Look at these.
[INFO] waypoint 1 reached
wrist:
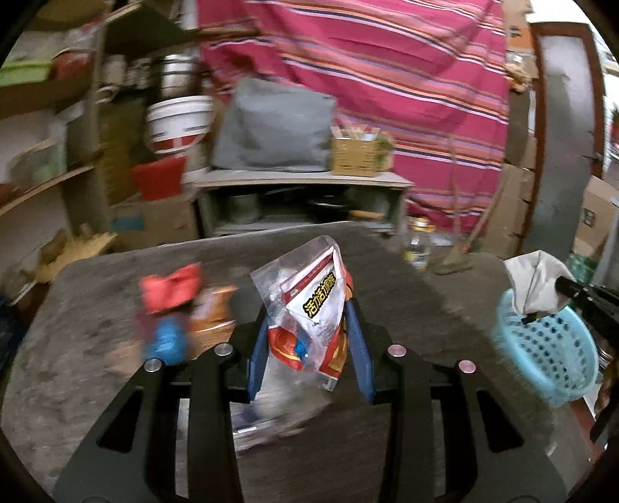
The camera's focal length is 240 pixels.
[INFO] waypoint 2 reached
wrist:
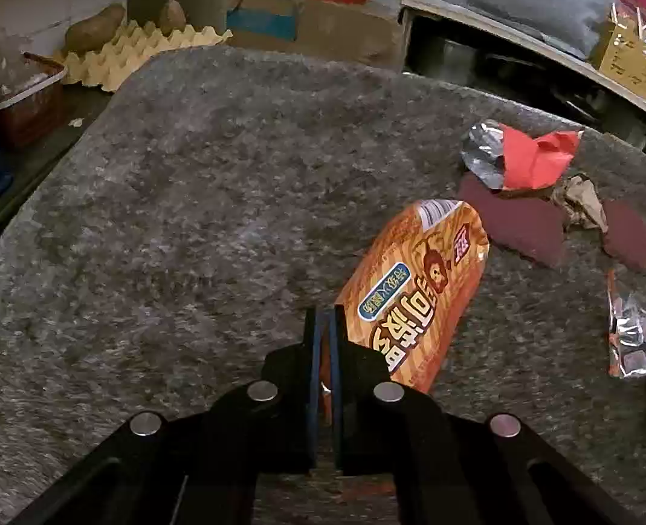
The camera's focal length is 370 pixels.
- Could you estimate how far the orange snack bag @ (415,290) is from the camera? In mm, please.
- Looks like 154 mm.
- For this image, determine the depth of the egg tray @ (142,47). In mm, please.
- The camera is 528 mm from the egg tray @ (142,47).
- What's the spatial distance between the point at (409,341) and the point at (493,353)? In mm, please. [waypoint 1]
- Straight line: 115 mm.
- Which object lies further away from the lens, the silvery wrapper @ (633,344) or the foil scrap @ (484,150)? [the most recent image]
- The more distant is the foil scrap.
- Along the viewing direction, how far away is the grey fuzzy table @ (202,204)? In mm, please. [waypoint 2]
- That's 212 mm.
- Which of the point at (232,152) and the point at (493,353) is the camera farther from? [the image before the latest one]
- The point at (232,152) is farther.
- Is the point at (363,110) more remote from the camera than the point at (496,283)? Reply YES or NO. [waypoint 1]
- NO.
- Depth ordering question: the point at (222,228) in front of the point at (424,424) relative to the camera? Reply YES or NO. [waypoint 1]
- NO.
